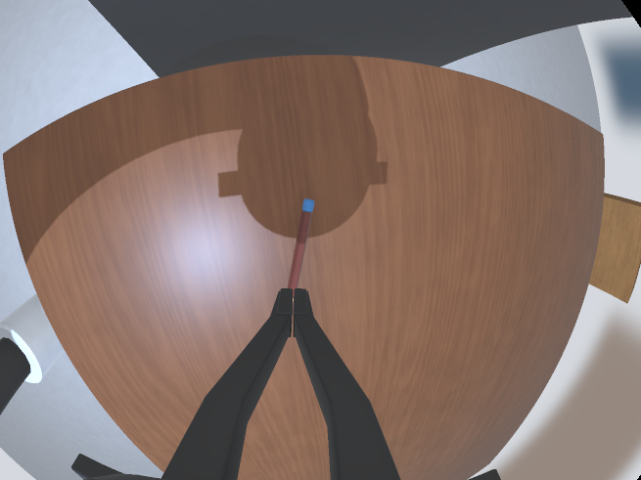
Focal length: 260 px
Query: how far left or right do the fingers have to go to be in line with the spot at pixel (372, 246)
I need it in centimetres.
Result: right: 7 centimetres
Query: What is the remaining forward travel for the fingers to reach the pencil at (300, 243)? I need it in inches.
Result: 3 inches
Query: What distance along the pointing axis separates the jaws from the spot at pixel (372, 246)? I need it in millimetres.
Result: 94 millimetres
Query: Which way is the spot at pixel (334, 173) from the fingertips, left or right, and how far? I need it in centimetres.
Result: right: 3 centimetres
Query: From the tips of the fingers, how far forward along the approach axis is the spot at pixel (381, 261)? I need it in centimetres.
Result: 10 centimetres
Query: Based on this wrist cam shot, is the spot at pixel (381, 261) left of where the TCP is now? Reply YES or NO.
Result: NO
